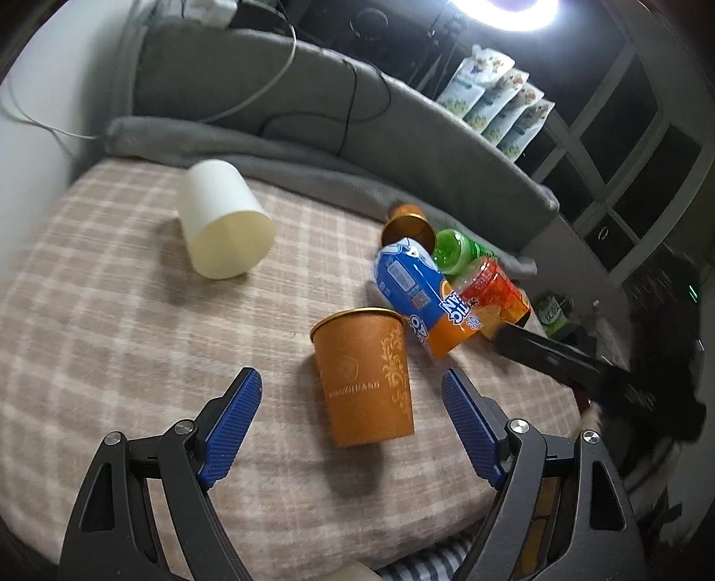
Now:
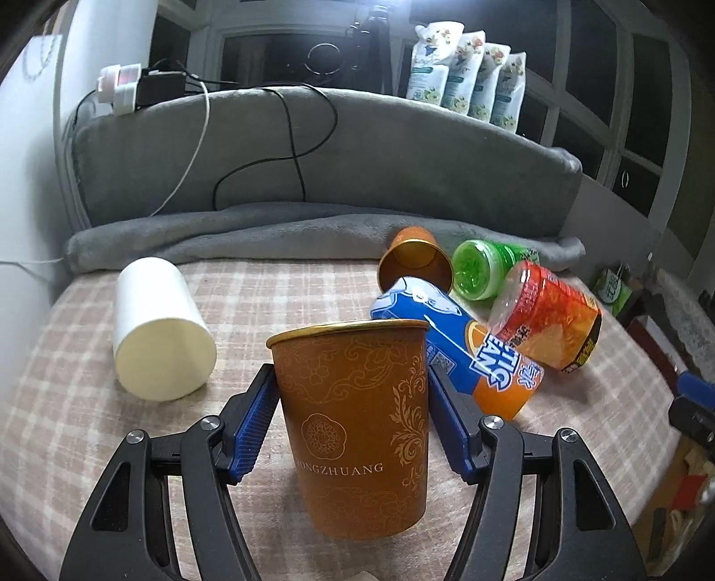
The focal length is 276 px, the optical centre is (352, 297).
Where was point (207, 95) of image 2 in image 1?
[295, 42]
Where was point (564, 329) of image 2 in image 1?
[501, 310]
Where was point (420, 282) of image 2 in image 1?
[417, 244]
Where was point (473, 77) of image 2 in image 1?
[501, 105]
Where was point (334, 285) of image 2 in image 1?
[345, 228]
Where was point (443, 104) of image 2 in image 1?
[466, 116]
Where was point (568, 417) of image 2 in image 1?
[491, 375]
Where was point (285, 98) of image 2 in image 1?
[357, 74]
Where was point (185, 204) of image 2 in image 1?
[234, 122]
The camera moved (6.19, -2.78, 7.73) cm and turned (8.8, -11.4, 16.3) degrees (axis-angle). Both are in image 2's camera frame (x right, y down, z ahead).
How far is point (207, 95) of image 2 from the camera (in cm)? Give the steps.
Same point in image 1: (295, 42)
Lens distortion: too large to triangulate
Depth ≈ 21.7 cm
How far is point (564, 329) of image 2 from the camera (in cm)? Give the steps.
Same point in image 1: (501, 310)
Lens distortion: too large to triangulate
Depth ≈ 17.9 cm
